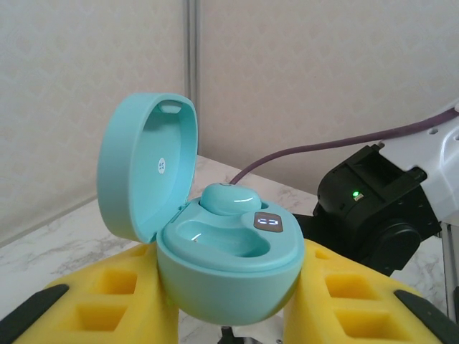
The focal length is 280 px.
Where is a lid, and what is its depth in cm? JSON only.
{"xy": [148, 148], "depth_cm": 8.6}
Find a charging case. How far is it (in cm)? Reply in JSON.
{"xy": [230, 266], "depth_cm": 5.9}
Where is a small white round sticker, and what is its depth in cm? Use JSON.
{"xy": [161, 165], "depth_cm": 9.6}
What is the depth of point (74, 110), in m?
0.585
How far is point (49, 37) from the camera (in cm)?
50.1
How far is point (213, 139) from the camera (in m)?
0.925
